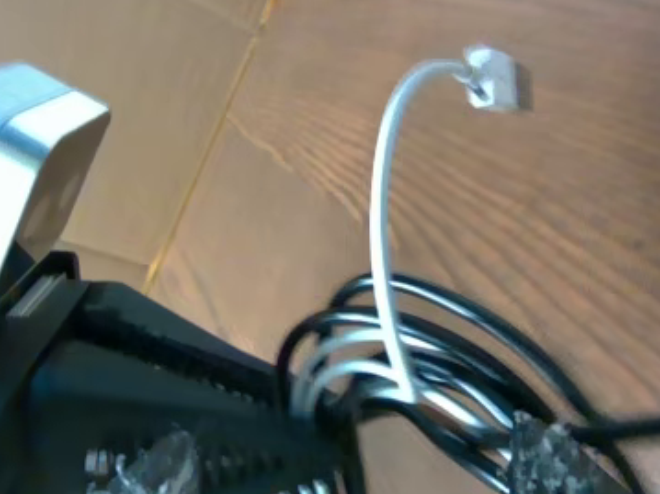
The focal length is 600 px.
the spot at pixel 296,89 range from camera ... 69.8 centimeters
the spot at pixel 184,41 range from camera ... 82.8 centimeters
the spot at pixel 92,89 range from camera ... 80.7 centimeters
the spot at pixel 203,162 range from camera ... 89.7 centimeters
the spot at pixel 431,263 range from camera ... 41.8 centimeters
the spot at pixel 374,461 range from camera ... 40.6 centimeters
